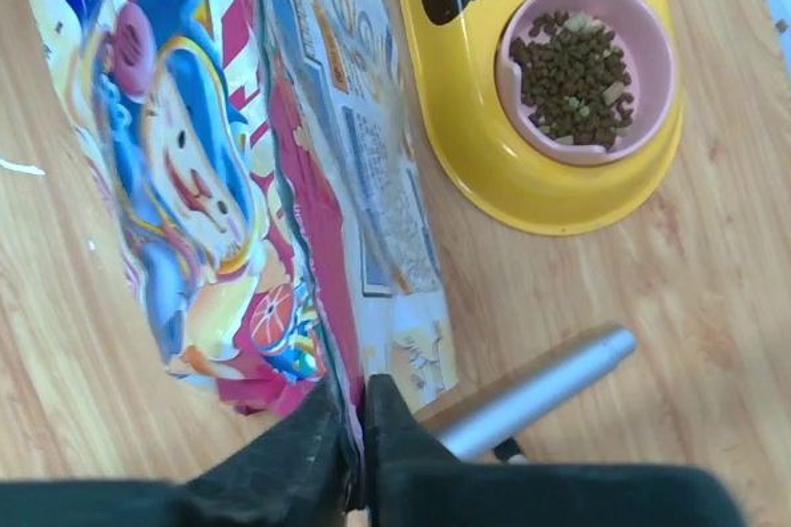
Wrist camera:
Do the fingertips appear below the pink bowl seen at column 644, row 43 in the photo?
yes
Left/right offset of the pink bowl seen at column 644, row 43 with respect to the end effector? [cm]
19.3 right
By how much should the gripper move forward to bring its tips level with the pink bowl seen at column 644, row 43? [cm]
33.0
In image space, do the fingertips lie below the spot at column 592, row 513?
no
